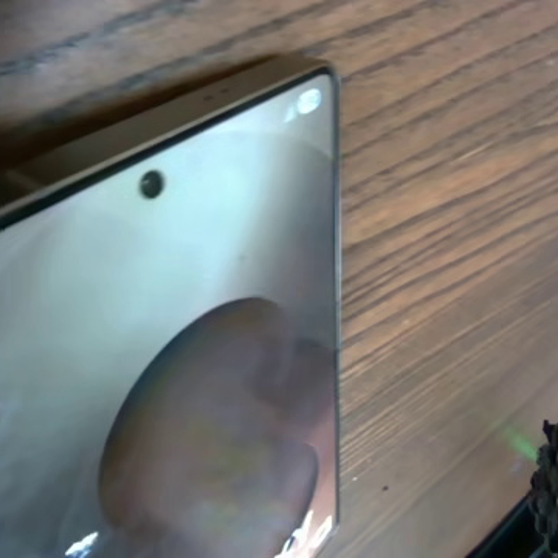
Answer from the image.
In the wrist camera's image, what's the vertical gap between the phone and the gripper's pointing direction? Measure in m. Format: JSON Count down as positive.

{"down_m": -0.030}

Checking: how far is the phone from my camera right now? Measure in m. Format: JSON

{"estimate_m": 0.070}

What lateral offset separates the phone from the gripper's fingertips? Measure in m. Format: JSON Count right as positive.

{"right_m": -0.031}

